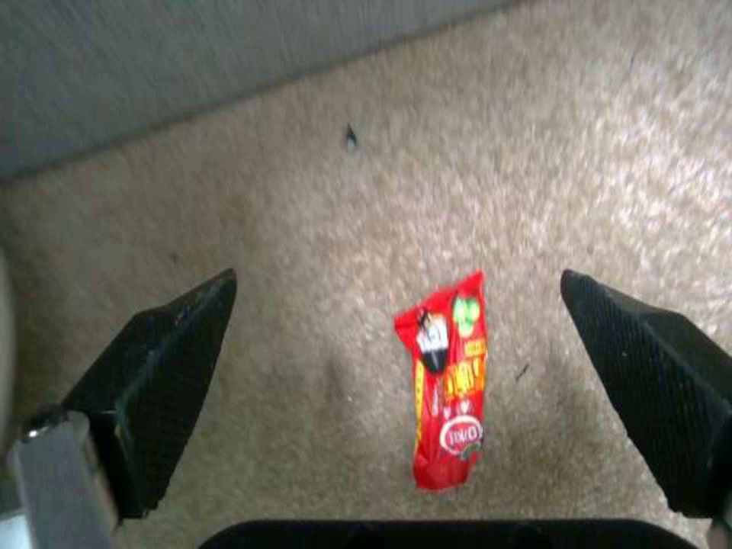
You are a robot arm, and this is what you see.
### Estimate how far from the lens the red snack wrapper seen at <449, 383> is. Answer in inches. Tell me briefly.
Roughly 6.5 inches.

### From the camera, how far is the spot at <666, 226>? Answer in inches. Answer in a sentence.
That's 7.1 inches.

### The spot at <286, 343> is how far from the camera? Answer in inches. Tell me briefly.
7.2 inches, roughly.

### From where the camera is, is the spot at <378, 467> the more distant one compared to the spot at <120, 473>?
Yes

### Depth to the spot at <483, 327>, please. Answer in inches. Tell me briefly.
6.7 inches from the camera.

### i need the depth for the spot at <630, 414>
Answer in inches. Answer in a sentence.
That's 3.6 inches.

